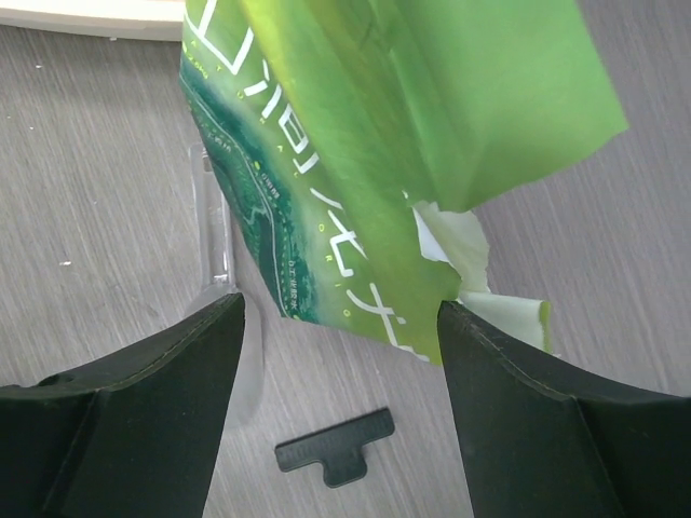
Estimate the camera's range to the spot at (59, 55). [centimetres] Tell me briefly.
The spot at (59, 55) appears at a camera distance of 33.7 cm.
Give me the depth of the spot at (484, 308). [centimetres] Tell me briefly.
The camera is separated from the spot at (484, 308) by 15.1 cm.
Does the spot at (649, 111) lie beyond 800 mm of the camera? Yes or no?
No
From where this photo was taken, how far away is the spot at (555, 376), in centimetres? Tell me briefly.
The camera sees the spot at (555, 376) at a depth of 8.1 cm.
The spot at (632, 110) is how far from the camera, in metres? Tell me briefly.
Relative to the camera, the spot at (632, 110) sits at a depth of 0.385 m.
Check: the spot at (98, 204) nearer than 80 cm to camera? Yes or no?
Yes
